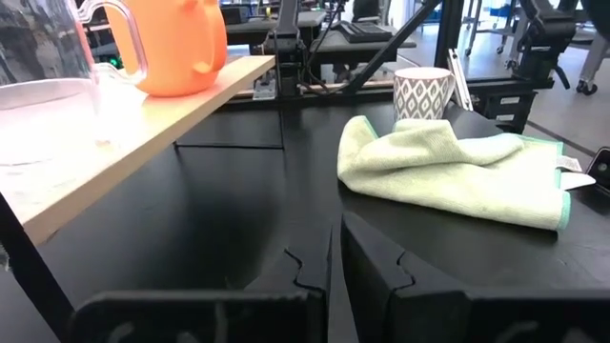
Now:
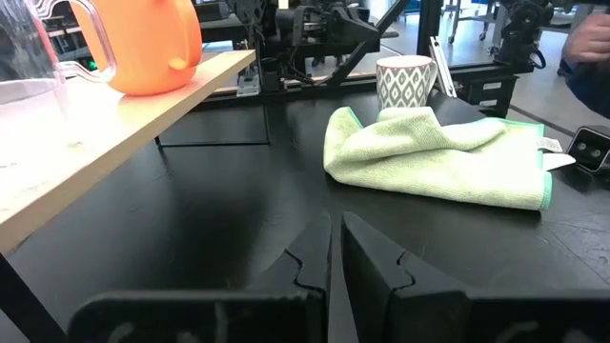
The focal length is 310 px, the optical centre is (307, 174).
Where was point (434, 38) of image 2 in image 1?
[452, 50]
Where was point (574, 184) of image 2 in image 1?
[594, 205]
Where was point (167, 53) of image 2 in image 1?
[192, 57]
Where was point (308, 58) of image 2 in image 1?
[324, 65]
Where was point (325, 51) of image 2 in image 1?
[342, 59]
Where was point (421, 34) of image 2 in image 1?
[440, 46]
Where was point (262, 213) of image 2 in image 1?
[275, 218]
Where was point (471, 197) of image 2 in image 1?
[486, 213]
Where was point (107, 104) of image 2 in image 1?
[131, 103]
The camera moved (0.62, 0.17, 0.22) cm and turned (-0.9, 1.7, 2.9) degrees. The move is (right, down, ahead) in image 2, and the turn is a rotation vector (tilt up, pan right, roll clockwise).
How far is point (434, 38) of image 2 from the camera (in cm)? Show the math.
Same point in image 1: (452, 50)
Lens distortion: small
Corrected for the turn = (452, 50) rotated by (0.9, -1.7, -2.9) degrees = (435, 39)
Parallax in x = 435 − 434 = 1 px, too small to triangulate
Estimated depth ≈ 67.7 cm
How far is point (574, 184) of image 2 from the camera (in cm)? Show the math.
Same point in image 1: (594, 205)
Lens distortion: small
Corrected for the turn = (594, 205) rotated by (0.9, -1.7, -2.9) degrees = (578, 185)
Parallax in x = 578 − 574 = 4 px, too small to triangulate
Estimated depth ≈ 35.6 cm
